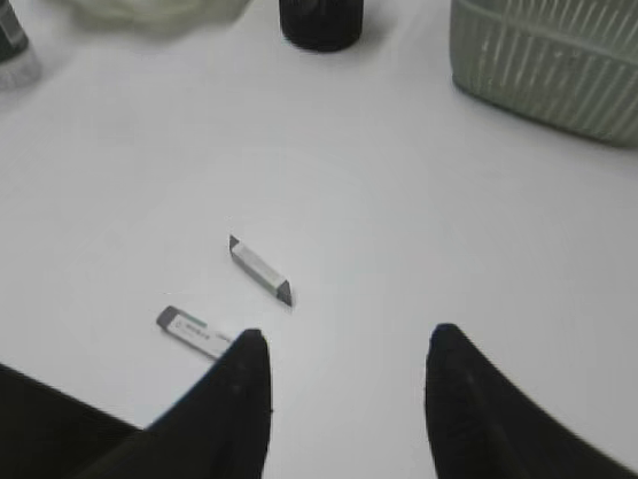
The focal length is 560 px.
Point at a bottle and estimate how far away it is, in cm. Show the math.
Position in the image: (320, 25)
Edge pixels: (281, 25), (362, 25)
Span in pixels = 362 - 281 = 81 px
Real span ≈ 7.1 cm
Depth = focal length · real span / span in pixels = 560 · 7.1 / 81 = 49.1 cm
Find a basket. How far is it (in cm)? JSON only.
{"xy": [585, 68], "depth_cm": 40.4}
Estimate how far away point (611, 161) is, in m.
0.450
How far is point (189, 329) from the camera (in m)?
0.345
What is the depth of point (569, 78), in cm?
41.7
